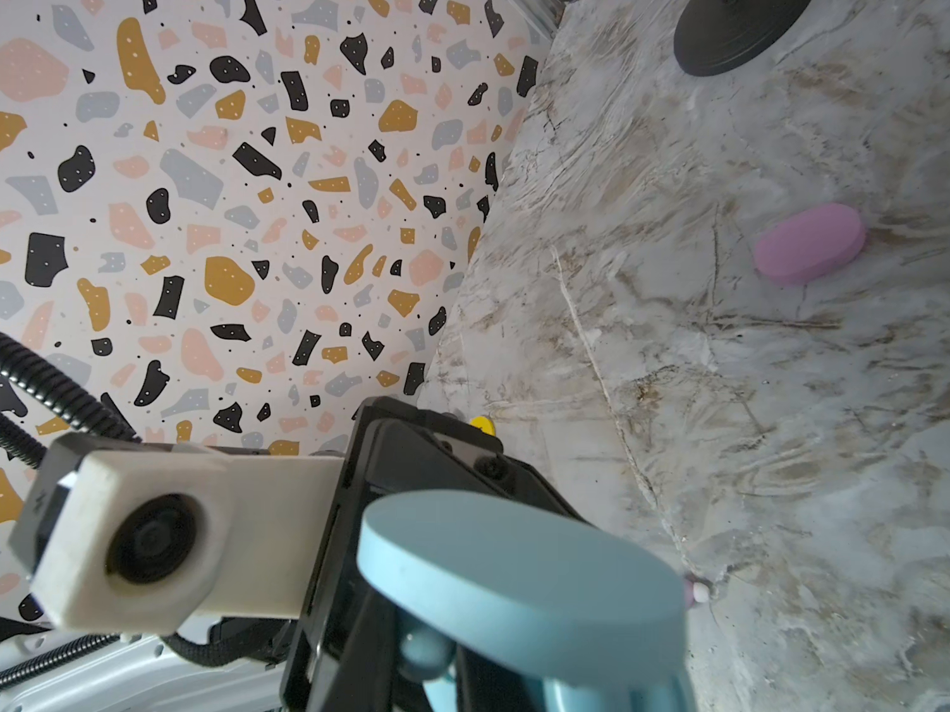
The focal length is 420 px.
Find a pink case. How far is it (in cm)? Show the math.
Location: (810, 243)
Opposite edges: (795, 214), (825, 274)
Span in pixels = sqrt((825 - 795)^2 + (274 - 214)^2) = 67 px
True span: about 4.5 cm
Depth = focal length * true span / span in pixels = 420 * 4.5 / 67 = 28.2 cm
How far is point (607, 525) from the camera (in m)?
0.379
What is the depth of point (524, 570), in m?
0.061
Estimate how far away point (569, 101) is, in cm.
56.8
